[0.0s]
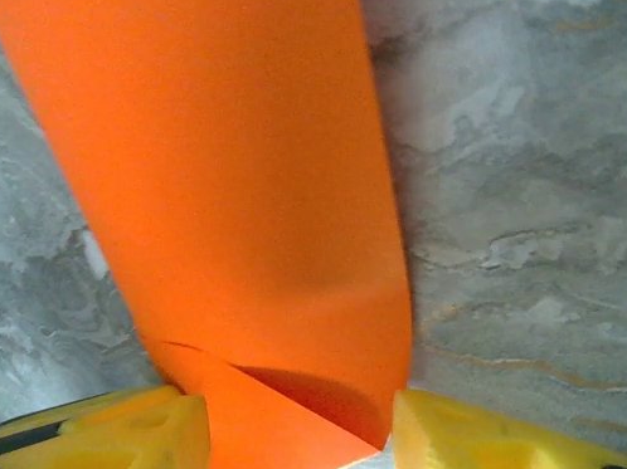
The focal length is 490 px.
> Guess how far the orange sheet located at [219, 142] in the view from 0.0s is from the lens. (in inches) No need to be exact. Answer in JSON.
{"answer_in": 4}
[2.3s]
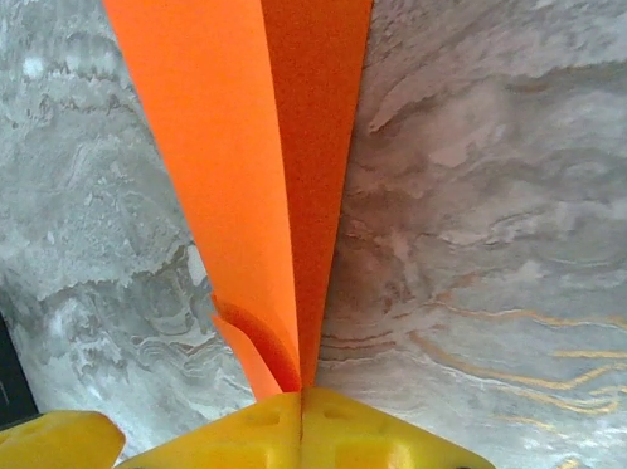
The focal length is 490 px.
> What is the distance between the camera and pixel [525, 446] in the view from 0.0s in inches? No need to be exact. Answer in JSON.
{"answer_in": 3}
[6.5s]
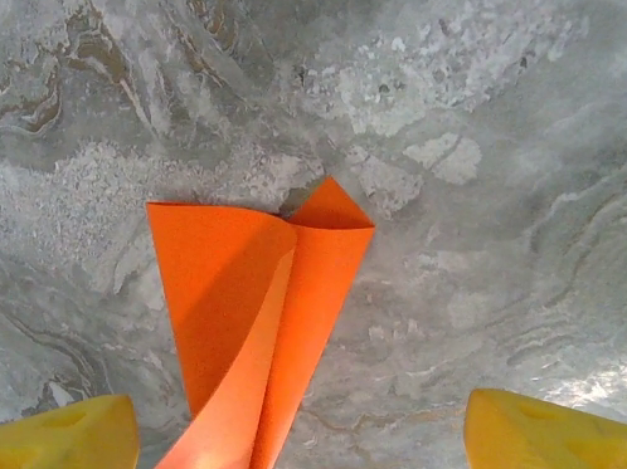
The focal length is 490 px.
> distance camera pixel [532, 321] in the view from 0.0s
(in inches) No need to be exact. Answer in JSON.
{"answer_in": 3}
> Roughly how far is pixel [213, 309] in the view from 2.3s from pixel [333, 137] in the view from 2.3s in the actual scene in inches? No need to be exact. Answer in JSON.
{"answer_in": 4}
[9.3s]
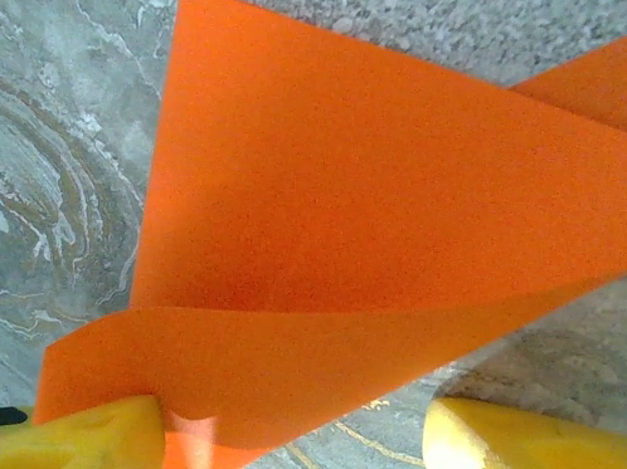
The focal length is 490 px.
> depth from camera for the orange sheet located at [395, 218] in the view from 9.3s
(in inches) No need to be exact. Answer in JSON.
{"answer_in": 3}
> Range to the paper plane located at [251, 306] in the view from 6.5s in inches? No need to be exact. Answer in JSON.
{"answer_in": 6}
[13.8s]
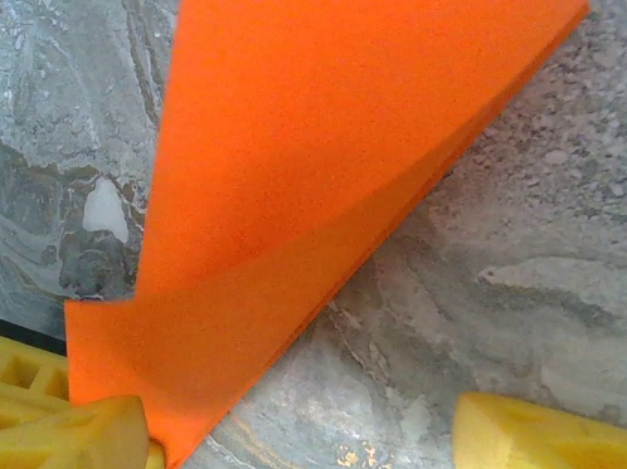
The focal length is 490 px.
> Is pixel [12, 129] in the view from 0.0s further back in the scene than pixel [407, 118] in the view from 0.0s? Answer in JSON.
{"answer": true}
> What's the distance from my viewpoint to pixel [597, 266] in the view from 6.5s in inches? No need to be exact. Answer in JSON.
{"answer_in": 4}
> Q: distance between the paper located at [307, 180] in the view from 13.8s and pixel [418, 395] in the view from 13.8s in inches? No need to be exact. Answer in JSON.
{"answer_in": 2}
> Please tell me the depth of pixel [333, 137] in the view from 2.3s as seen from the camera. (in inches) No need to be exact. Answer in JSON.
{"answer_in": 6}
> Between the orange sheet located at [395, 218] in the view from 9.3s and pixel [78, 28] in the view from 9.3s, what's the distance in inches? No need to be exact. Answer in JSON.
{"answer_in": 3}
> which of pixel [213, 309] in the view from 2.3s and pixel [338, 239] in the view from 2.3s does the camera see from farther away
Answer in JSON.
{"answer": "pixel [213, 309] in the view from 2.3s"}
